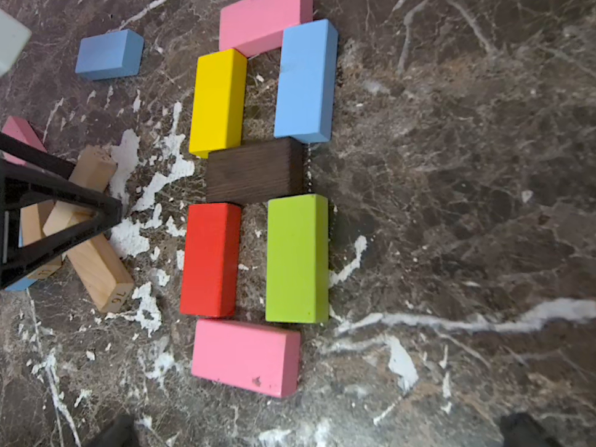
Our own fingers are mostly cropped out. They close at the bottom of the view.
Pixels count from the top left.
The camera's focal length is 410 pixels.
Q: How far is the fingertip position from the light blue brick @ column 308, row 41? I need it in centimetres.
A: 18.9 centimeters
Q: Estimate the left/right move needed to align the gripper with the yellow brick @ column 218, row 108. I need it in centimetres.
A: 6.4 centimeters to the left
Q: Tell me the along-axis distance from the gripper's tips to the yellow brick @ column 218, row 108. I need it in centimetres.
A: 19.0 centimeters
Q: Tell me which way, left or right, the TCP should go for the pink brick @ column 242, row 354.
A: Left
